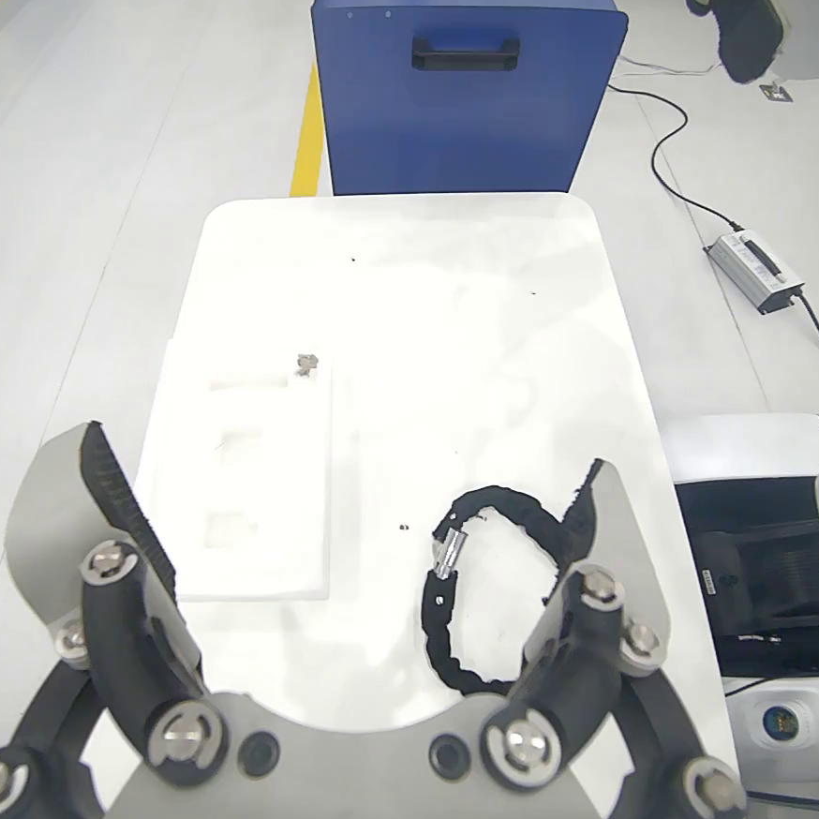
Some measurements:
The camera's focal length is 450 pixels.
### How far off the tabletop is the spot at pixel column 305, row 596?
3.0 cm

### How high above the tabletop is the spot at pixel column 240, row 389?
2.8 cm

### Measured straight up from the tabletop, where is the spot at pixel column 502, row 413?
0.0 cm

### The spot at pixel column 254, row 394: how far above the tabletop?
2.8 cm

